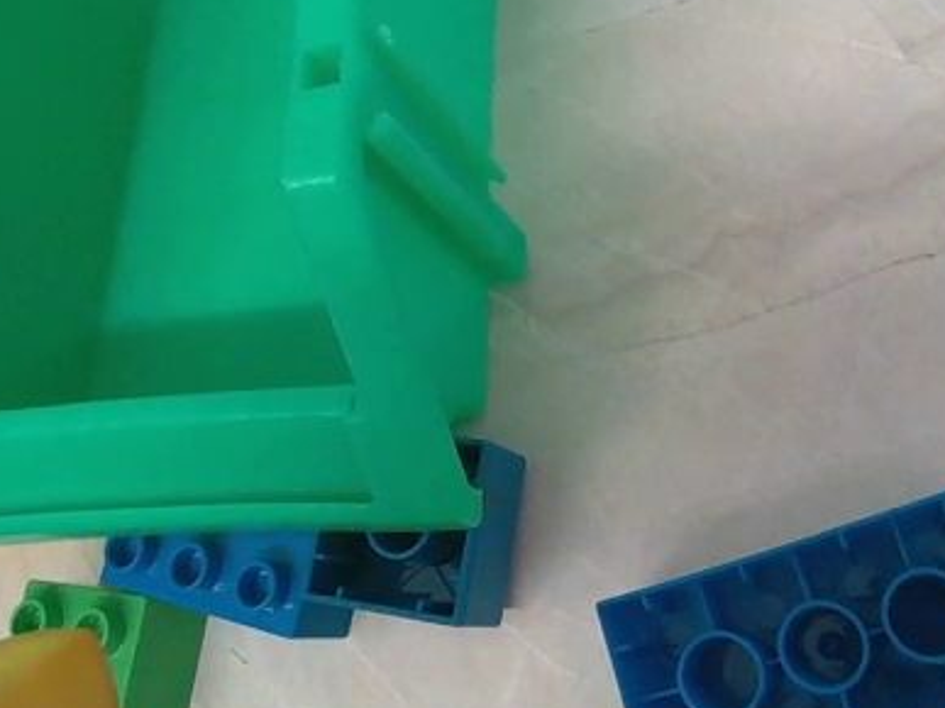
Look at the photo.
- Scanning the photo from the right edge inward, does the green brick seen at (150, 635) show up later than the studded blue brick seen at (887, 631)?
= yes
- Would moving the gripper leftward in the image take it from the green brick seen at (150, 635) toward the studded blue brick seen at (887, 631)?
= no
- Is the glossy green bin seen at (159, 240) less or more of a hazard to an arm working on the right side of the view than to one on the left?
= less
